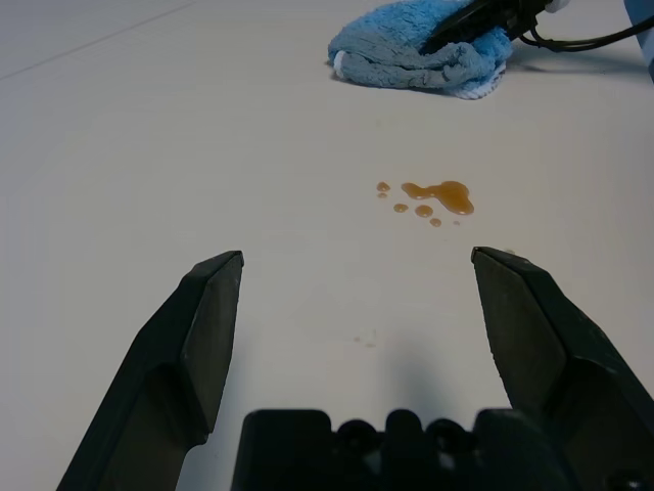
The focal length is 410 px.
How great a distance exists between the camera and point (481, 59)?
356 millimetres

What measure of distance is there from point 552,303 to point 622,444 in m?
0.03

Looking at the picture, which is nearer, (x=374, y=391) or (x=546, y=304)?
(x=546, y=304)

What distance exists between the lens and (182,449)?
8.5cm

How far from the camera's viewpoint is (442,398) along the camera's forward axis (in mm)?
164

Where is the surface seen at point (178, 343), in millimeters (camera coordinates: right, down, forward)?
(-30, 19, 80)

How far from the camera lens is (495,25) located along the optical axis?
1.167ft

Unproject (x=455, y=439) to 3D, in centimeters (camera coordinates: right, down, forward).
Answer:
(1.9, 2.9, 6.0)

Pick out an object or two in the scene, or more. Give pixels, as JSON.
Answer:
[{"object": "water", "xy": [456, 196]}]

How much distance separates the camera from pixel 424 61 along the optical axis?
0.37 m

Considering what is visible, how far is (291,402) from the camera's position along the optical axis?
161 mm

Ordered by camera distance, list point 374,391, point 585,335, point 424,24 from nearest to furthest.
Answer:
point 585,335 → point 374,391 → point 424,24

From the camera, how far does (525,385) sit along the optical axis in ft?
0.29

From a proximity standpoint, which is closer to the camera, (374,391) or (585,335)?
(585,335)

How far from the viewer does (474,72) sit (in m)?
0.36

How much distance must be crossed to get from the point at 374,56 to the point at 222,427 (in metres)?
0.35

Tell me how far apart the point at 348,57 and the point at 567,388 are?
1.233ft
